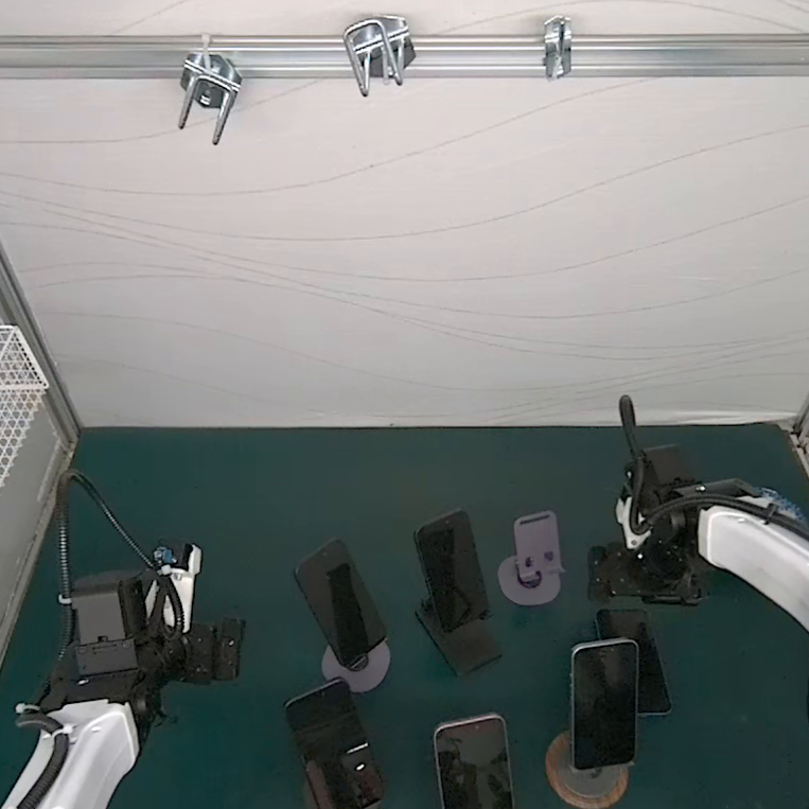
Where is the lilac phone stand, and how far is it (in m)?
(532, 576), 1.007 m
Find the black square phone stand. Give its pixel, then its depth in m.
(467, 639), 0.993 m
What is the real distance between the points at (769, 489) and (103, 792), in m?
0.936
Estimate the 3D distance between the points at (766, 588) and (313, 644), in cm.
48.7
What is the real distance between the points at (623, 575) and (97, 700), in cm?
57.2
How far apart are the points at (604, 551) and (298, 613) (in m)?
0.363
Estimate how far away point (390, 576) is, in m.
0.918
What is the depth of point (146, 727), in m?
0.657
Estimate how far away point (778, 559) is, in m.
0.618
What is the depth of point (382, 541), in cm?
89.6
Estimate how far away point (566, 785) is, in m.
0.874
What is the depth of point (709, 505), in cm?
69.9
